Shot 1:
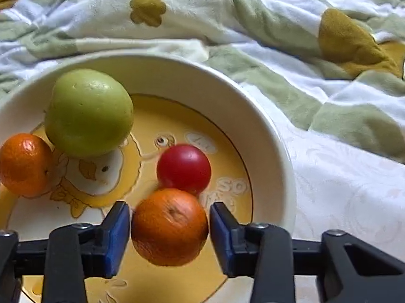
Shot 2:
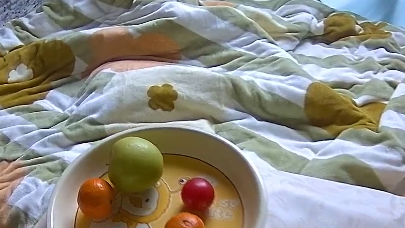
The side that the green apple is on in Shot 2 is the left.
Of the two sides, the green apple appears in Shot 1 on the left.
